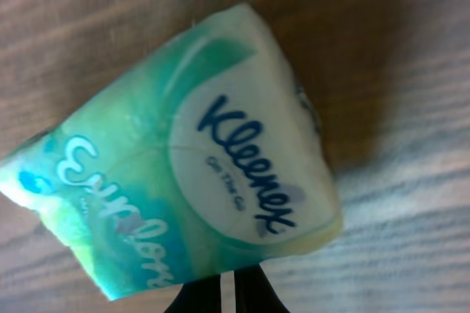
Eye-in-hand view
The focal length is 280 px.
**Question:** How wide should I open the fingers to get around the teal packet at column 175, row 183? I need it in centimeters.
**Answer:** I'd say 7.3 cm.

**Question:** Give me the range from the camera to the teal packet at column 175, row 183. I need it in centimeters.
**Answer:** The depth is 6.3 cm.

